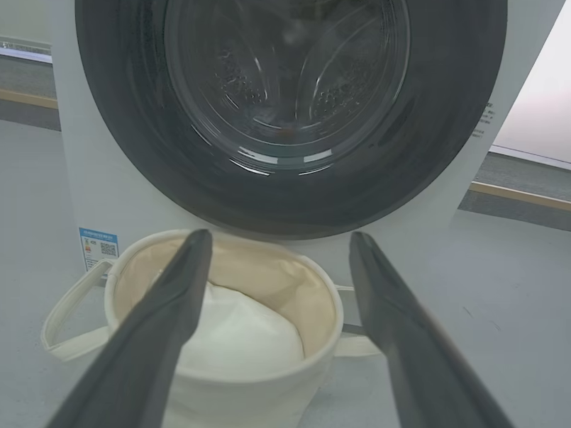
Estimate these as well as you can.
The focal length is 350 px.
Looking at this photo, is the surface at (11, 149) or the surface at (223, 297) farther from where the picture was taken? surface at (11, 149)
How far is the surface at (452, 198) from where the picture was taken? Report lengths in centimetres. 52.4
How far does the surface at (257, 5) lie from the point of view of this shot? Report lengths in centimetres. 43.1
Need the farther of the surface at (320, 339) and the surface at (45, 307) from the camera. surface at (45, 307)
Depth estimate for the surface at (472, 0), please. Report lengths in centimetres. 35.6
